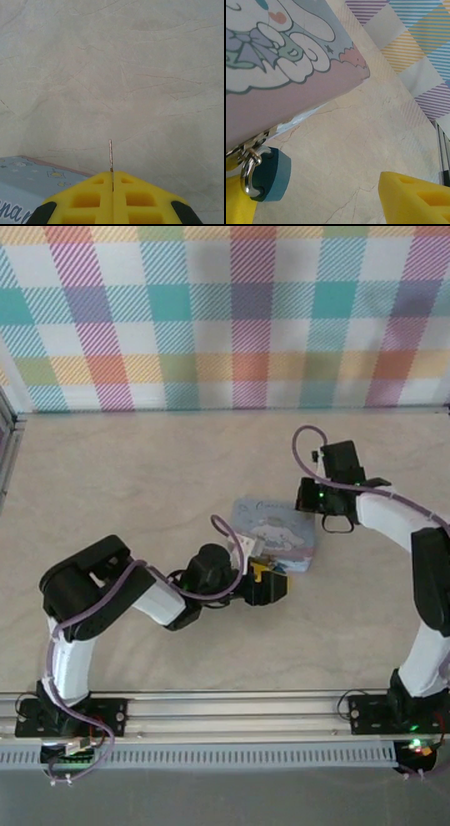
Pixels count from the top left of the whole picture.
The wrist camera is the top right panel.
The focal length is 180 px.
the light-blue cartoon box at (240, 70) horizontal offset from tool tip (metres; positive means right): -0.02
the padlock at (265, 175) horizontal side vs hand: left
